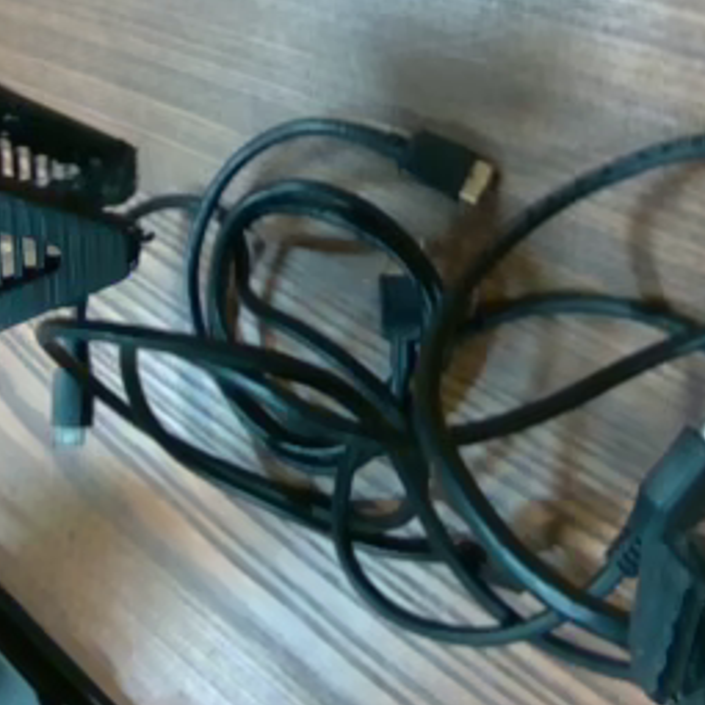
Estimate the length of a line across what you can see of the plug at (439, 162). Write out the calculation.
True span ≈ 2.6 cm
Endpoints: (408, 147), (487, 187)
Span in the image = sqrt((487 - 408)^2 + (187 - 147)^2) = 89 px
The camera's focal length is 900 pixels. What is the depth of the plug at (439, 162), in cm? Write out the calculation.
Distance = focal length * true span / span in the image = 900 * 2.6 / 89 = 26.3 cm
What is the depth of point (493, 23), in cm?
26.1
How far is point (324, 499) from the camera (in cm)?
31.4
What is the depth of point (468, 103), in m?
0.268
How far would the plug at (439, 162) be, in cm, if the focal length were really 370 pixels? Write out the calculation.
Distance = focal length * true span / span in the image = 370 * 2.6 / 89 = 10.8 cm
